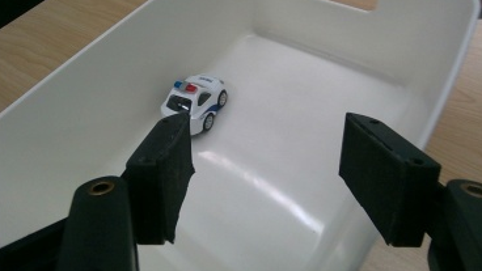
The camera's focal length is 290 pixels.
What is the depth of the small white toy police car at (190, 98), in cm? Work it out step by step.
Physical span ≈ 4.2 cm
Endpoints: (173, 88), (216, 113)
Apparent span = √((216 - 173)² + (113 - 88)²) = 50 px
Depth = focal length × physical span / apparent span = 290 × 4.2 / 50 = 24.4 cm
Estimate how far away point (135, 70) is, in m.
0.229
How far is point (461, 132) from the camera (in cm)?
21.7
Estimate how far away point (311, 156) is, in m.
0.223
